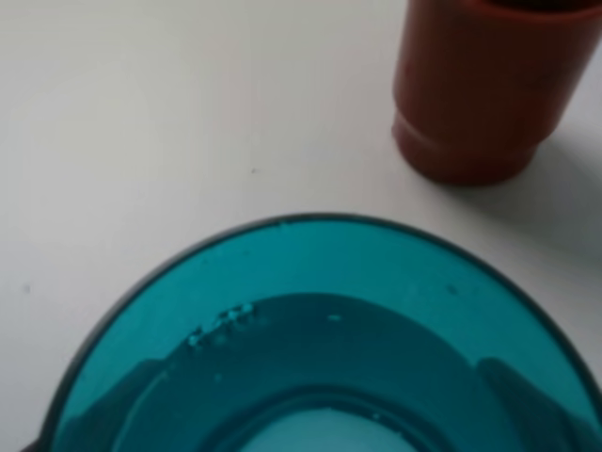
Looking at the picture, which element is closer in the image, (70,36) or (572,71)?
(572,71)

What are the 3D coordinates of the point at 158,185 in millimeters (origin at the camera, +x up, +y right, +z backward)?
(19, -66, -263)

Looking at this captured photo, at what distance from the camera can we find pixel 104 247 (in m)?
0.244

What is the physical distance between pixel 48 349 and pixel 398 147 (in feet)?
0.575

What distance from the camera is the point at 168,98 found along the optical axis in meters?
0.296

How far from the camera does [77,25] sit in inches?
13.08

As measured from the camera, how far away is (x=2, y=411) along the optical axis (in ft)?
0.667

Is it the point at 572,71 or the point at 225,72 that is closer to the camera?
the point at 572,71

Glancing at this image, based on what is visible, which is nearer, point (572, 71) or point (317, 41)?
point (572, 71)

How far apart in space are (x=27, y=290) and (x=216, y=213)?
82 mm

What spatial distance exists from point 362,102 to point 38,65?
17.6 centimetres

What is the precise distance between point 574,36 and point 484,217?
0.083 metres

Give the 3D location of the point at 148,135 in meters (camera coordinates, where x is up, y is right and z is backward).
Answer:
(0.045, -0.076, -0.281)

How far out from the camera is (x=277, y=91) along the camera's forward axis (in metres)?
0.299

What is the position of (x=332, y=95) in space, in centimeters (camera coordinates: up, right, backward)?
(6.8, 1.5, -29.7)

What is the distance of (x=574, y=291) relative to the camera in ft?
0.768

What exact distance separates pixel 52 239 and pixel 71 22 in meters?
0.154

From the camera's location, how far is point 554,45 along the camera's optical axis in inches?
7.85

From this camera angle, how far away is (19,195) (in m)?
0.260

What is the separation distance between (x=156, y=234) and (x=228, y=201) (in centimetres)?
3.4

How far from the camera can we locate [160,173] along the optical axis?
26.7 cm
